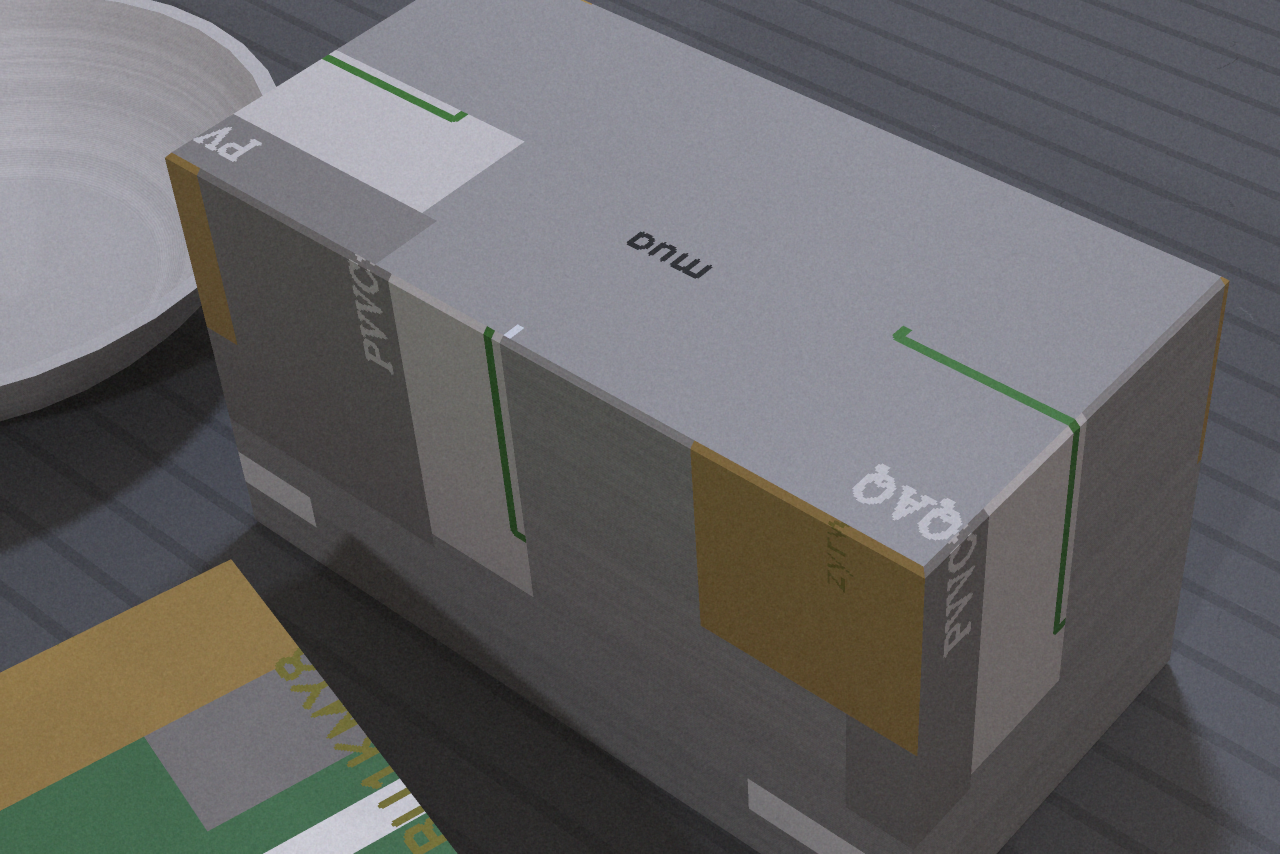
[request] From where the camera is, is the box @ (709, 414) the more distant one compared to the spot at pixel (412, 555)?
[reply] no
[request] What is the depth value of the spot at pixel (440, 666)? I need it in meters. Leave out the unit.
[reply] 0.341
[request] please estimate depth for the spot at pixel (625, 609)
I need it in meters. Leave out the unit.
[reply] 0.299
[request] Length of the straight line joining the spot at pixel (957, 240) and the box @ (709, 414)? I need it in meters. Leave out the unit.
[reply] 0.045
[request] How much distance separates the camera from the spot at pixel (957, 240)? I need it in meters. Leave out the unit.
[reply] 0.291
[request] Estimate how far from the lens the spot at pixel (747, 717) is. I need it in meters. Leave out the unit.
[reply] 0.293
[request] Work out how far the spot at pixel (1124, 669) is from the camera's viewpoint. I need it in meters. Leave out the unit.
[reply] 0.318
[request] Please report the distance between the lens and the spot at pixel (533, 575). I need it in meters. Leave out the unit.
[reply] 0.311
